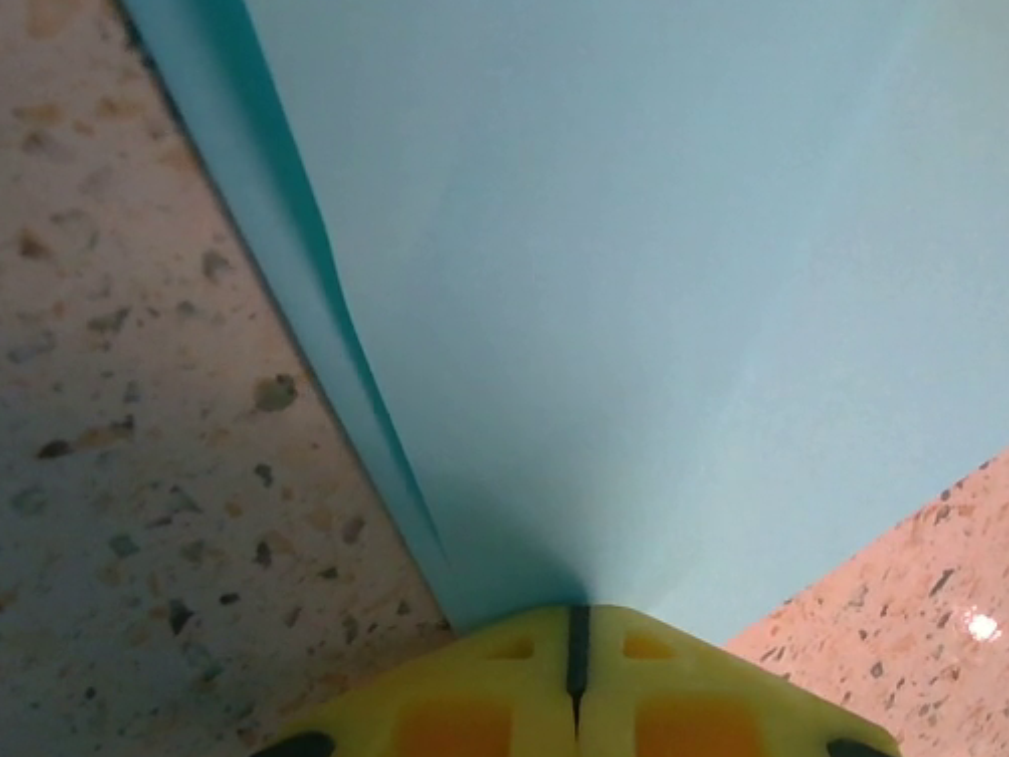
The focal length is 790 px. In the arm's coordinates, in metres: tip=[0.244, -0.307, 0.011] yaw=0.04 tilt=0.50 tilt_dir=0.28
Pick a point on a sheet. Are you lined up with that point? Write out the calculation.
Sheet: pixel (648, 225)
Spot straight below the gripper: (570, 642)
Offset right in the image ≈ 0.009 m
Offset up in the image ≈ 0.050 m
Image right, in the arm's axes = (cos(yaw), sin(yaw)) = (cos(0.04), sin(0.04)) = (0.999, 0.040)
Image up, in the arm's axes = (-sin(yaw), cos(yaw)) = (-0.040, 0.999)
Move = offset right * image right + offset up * image up = 0.009 * (0.999, 0.040) + 0.050 * (-0.040, 0.999) = (0.007, 0.050) m
Goal = tip + move = (0.244, -0.307) + (0.007, 0.050) = (0.251, -0.257) m
Length of the move = sqrt(0.007^2 + 0.050^2) = 0.050 m
Lined up (within 0.02 m)? 0.050 >= 0.02, so no
